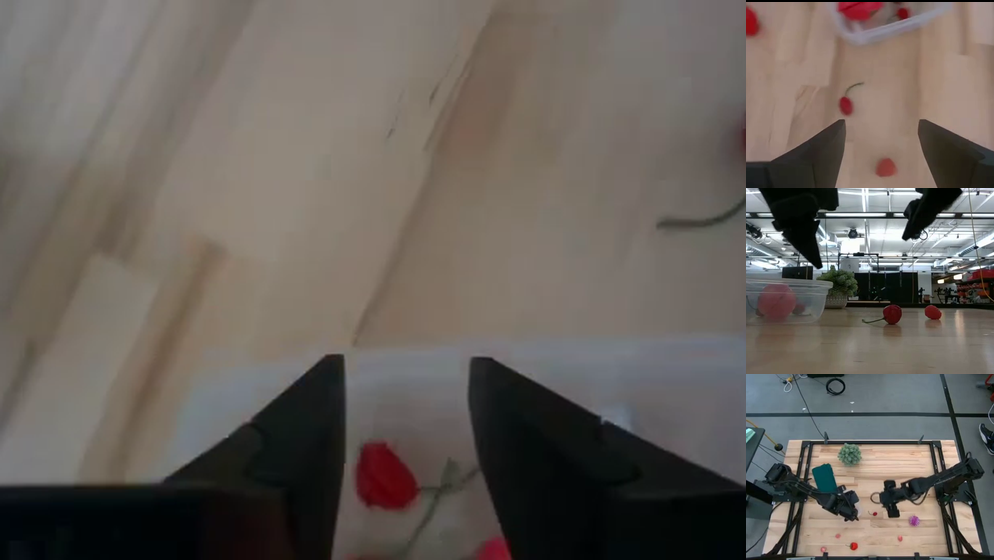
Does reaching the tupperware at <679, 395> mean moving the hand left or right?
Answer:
I'm going with right.
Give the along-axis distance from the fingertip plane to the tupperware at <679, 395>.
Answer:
0.057 m forward.
